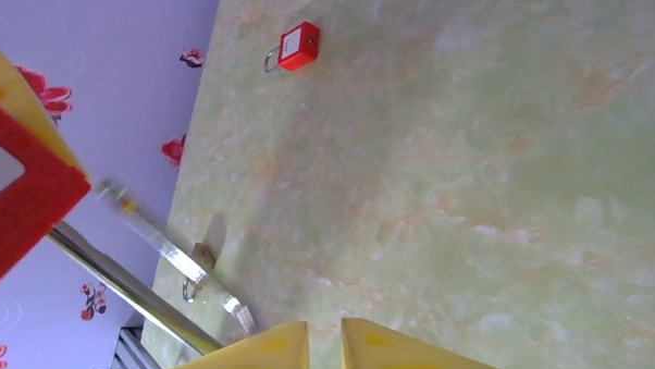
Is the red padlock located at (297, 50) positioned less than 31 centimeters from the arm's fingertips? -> No.
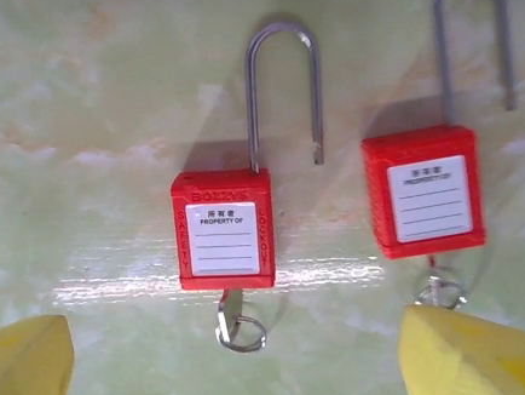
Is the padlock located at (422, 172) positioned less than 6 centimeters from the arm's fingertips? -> No.
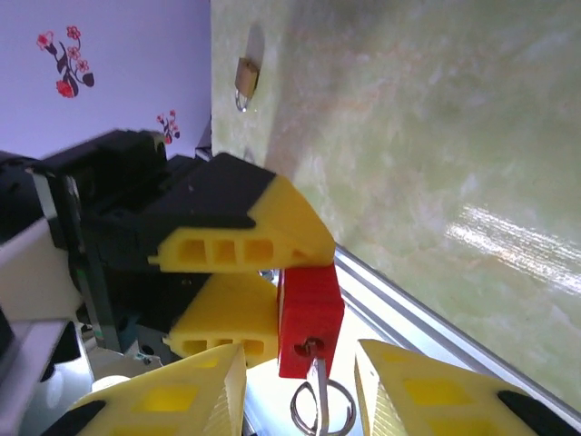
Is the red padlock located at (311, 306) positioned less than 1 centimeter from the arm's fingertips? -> No.
